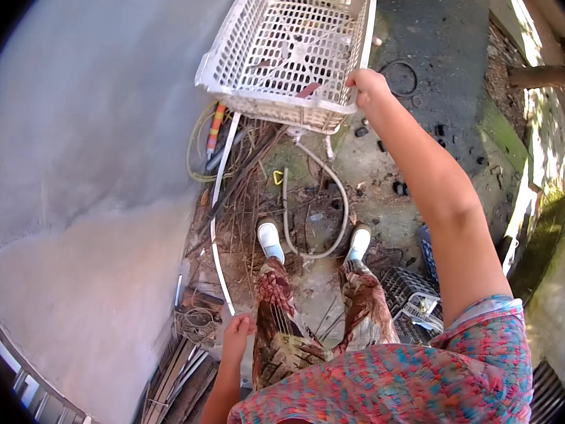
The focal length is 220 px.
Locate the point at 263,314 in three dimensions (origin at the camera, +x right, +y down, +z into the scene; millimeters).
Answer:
(-55, 289, 565)

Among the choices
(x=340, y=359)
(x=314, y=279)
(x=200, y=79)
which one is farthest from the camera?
(x=314, y=279)

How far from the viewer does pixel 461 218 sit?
0.620ft

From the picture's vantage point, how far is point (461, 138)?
800 millimetres

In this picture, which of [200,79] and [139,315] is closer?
[200,79]

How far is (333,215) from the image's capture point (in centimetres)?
97.0

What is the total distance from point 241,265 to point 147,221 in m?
0.570

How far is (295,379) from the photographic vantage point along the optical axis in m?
0.250

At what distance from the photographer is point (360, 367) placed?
180mm

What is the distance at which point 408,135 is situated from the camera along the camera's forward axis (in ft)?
0.787

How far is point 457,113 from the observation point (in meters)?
0.759

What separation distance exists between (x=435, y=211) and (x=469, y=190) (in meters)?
0.055

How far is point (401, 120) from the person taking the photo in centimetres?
24.8

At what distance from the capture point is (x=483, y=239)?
6.03 inches

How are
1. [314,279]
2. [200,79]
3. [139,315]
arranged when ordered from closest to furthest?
[200,79] < [139,315] < [314,279]

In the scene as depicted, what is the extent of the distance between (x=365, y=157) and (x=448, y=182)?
730mm

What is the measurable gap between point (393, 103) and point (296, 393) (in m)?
0.404

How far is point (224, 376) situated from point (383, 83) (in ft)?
2.069

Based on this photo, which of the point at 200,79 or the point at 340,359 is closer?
the point at 340,359

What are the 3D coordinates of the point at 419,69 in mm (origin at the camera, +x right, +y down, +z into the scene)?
(645, -683, 716)

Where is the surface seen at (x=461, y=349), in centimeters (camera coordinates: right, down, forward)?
(14.2, 11.3, 10.3)

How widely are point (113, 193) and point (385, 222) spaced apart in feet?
3.488
